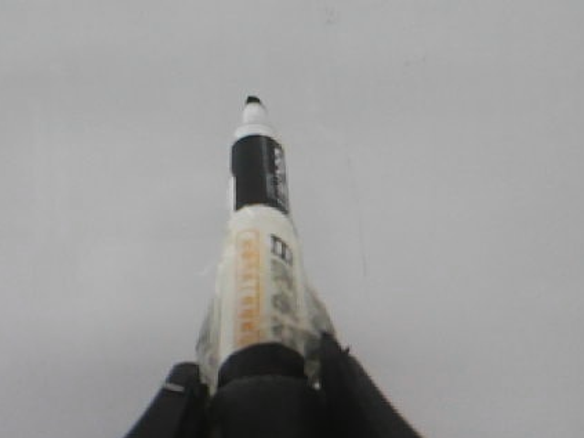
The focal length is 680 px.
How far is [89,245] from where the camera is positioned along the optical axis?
12.68 inches

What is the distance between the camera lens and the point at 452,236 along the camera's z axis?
1.051ft

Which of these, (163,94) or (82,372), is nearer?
(163,94)

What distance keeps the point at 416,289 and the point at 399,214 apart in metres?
0.044

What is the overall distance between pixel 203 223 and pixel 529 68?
0.154 m

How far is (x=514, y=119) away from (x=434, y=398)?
0.534 ft

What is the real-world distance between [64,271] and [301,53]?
0.519ft

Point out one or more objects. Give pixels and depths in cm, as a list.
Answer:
- whiteboard (26,119): 28.8 cm
- black-capped marker (260,259): 12.0 cm

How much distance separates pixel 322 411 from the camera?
0.095 meters

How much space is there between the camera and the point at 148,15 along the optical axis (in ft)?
0.873

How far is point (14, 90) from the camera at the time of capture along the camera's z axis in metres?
0.281

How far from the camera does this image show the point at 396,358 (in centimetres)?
35.9

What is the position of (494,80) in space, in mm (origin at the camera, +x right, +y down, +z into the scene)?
(82, -56, 281)

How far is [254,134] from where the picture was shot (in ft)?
0.532

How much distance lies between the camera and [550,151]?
0.298 meters

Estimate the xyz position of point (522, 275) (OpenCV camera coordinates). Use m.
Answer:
(0.110, 0.027, 0.332)

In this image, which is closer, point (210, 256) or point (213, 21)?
point (213, 21)

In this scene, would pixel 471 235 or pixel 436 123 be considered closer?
pixel 436 123
